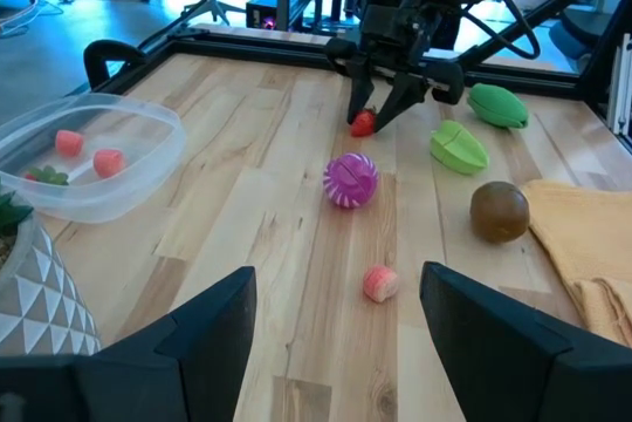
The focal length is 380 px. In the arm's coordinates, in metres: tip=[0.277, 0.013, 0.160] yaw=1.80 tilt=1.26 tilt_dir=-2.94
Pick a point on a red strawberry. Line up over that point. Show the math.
Red strawberry: at (362, 127)
Spot straight below the gripper: below the image
Offset right in the image ≈ 0.078 m
Offset up in the image ≈ 0.385 m
Image right, in the arm's axes = (cos(yaw), sin(yaw)) = (cos(1.80), sin(1.80)) = (-0.227, 0.974)
Image up, in the arm's axes = (-sin(yaw), cos(yaw)) = (-0.974, -0.227)
Move = offset right × image right + offset up × image up = 0.078 × (-0.227, 0.974) + 0.385 × (-0.974, -0.227) = (-0.393, -0.011) m
New position = tip + move = (0.277, 0.013) + (-0.393, -0.011) = (-0.116, 0.002) m
Distance to move = √((-0.393)² + (-0.011)²) = 0.393 m
Already lined up (within 0.02 m)? 0.393 ≥ 0.02, so no
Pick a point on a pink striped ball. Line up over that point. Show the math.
Pink striped ball: at (351, 175)
Spot straight below the gripper: below the image
Offset right in the image ≈ 0.047 m
Offset up in the image ≈ 0.242 m
Image right, in the arm's axes = (cos(yaw), sin(yaw)) = (cos(1.80), sin(1.80)) = (-0.227, 0.974)
Image up, in the arm's axes = (-sin(yaw), cos(yaw)) = (-0.974, -0.227)
Move = offset right × image right + offset up × image up = 0.047 × (-0.227, 0.974) + 0.242 × (-0.974, -0.227) = (-0.246, -0.009) m
New position = tip + move = (0.277, 0.013) + (-0.246, -0.009) = (0.031, 0.004) m
Distance to move = √((-0.246)² + (-0.009)²) = 0.246 m
Already lined up (within 0.02 m)? 0.246 ≥ 0.02, so no
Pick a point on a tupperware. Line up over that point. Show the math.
Tupperware: at (128, 124)
Spot straight below the gripper: below the image
Offset right in the image ≈ -0.209 m
Offset up in the image ≈ 0.349 m
Image right, in the arm's axes = (cos(yaw), sin(yaw)) = (cos(1.80), sin(1.80)) = (-0.227, 0.974)
Image up, in the arm's axes = (-sin(yaw), cos(yaw)) = (-0.974, -0.227)
Move = offset right × image right + offset up × image up = -0.209 × (-0.227, 0.974) + 0.349 × (-0.974, -0.227) = (-0.292, -0.283) m
New position = tip + move = (0.277, 0.013) + (-0.292, -0.283) = (-0.015, -0.270) m
Distance to move = √((-0.292)² + (-0.283)²) = 0.407 m
Already lined up (within 0.02 m)? 0.407 ≥ 0.02, so no
